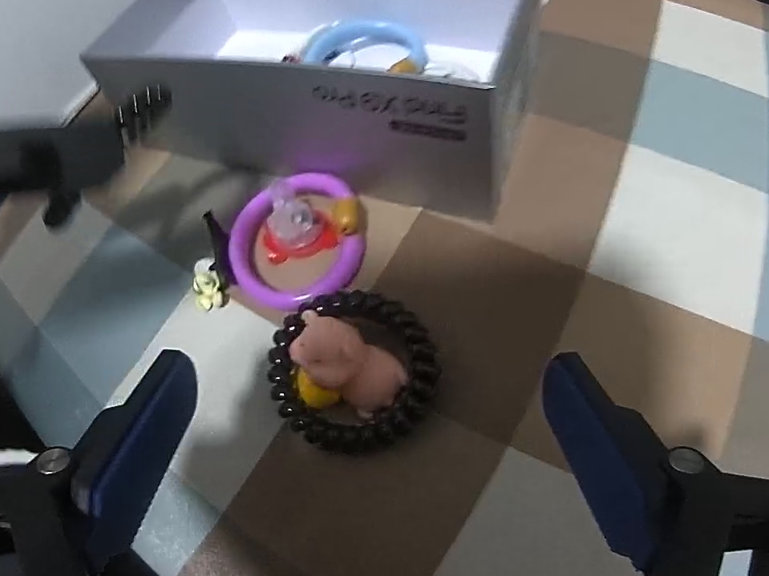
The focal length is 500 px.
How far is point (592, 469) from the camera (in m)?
0.076
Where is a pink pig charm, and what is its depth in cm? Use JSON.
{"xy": [329, 350], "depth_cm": 13.3}
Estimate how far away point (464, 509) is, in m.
0.119
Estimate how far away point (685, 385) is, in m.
0.123
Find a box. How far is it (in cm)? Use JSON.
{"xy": [214, 28], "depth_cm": 25.8}
